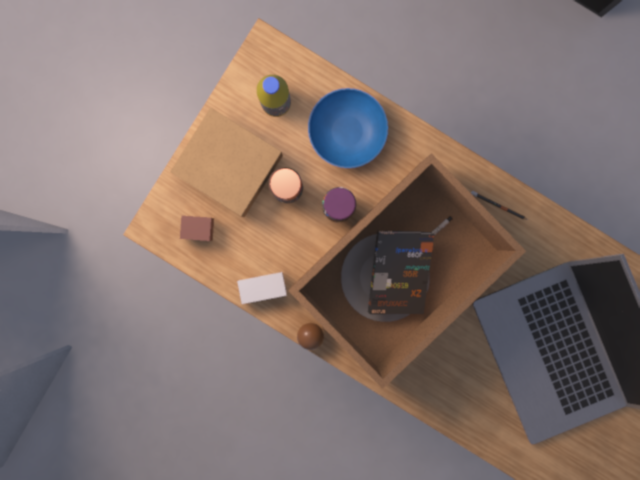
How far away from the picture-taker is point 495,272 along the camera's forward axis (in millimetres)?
1575

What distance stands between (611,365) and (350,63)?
1353 mm

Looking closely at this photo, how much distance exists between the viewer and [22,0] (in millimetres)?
2661

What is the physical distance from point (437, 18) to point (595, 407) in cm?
142.9

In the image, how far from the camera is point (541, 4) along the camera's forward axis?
2.66 m

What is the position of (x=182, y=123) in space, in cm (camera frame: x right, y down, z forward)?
(-44.3, -37.6, 265.8)

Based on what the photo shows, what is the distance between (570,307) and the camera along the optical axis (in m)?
1.73

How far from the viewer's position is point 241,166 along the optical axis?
1.67 m

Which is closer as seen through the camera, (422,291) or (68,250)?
(422,291)

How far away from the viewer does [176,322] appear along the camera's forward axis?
8.707 feet

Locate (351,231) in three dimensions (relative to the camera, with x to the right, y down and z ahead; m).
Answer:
(0.060, -0.016, 1.575)

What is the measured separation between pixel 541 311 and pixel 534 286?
0.179 feet

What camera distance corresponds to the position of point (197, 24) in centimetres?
266.1

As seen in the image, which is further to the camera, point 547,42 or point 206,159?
point 547,42

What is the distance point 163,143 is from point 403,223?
1.17 m

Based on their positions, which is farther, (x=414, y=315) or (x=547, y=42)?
(x=547, y=42)

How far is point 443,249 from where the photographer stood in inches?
68.57
